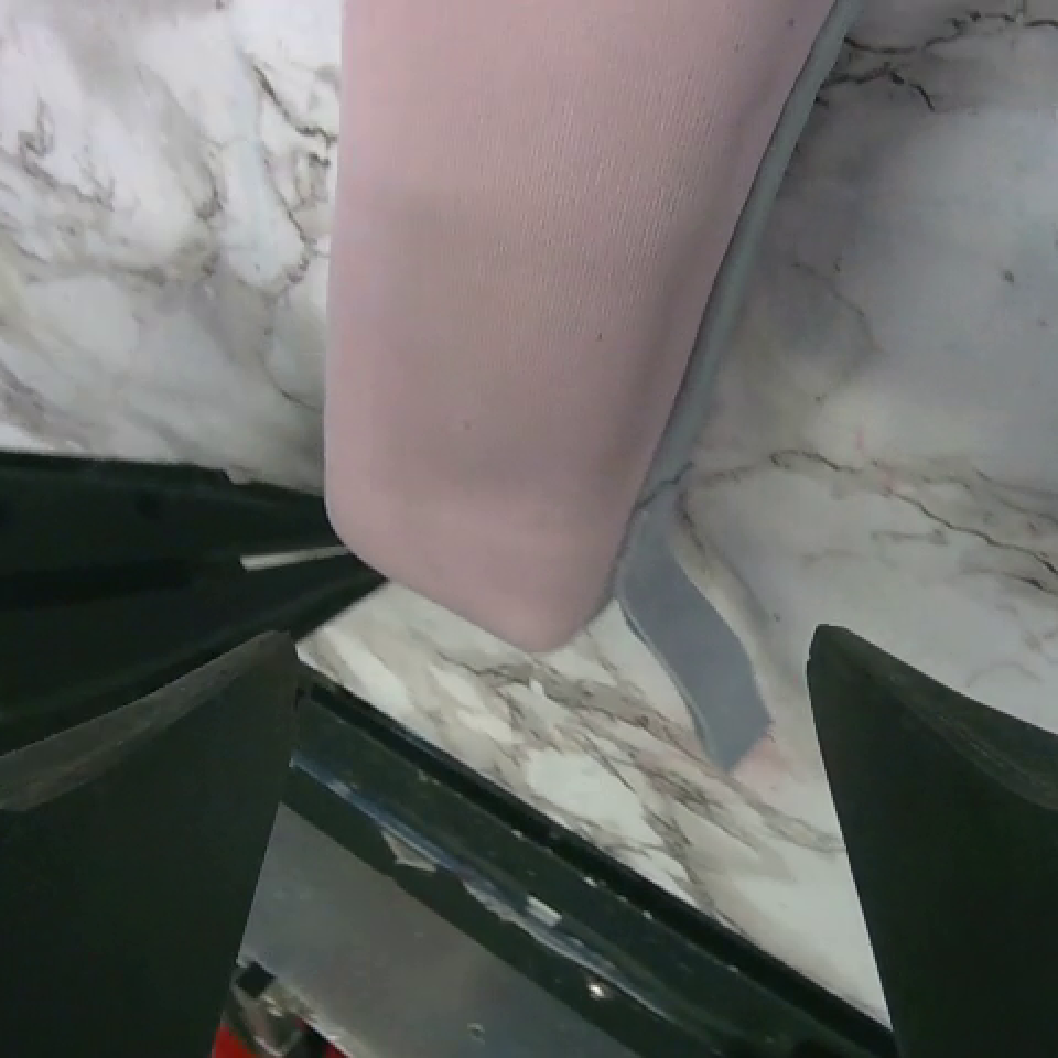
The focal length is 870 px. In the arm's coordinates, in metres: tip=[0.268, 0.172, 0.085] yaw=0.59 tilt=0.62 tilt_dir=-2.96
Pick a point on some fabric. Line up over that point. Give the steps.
Fabric: pixel (549, 159)
Going straight down, the gripper lands at: (734, 461)
Error right in the picture ≈ -0.012 m
Error up in the picture ≈ 0.073 m
Picture right, in the arm's axes = (cos(yaw), sin(yaw)) = (cos(0.59), sin(0.59)) = (0.831, 0.556)
Picture up, in the arm's axes = (-sin(yaw), cos(yaw)) = (-0.556, 0.831)
Move = error right * picture right + error up * picture up = -0.012 * (0.831, 0.556) + 0.073 * (-0.556, 0.831) = (-0.051, 0.054) m
New position = tip + move = (0.268, 0.172) + (-0.051, 0.054) = (0.217, 0.226) m
Distance to move = sqrt((-0.051)^2 + 0.054^2) = 0.074 m
Already lined up (within 0.02 m)? 0.074 >= 0.02, so no
